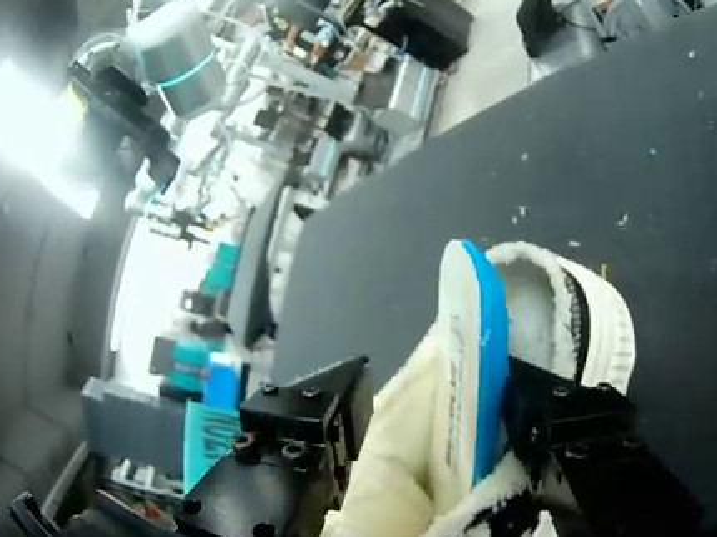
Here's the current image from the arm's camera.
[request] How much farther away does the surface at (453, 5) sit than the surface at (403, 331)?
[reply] 4.7 ft
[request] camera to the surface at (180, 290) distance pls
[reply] 13.1 ft
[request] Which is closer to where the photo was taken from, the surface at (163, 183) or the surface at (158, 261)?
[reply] the surface at (163, 183)
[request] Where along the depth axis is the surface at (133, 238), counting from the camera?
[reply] 12.3 ft
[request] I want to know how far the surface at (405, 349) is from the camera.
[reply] 0.9 ft
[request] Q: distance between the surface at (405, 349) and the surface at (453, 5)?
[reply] 7.5 ft
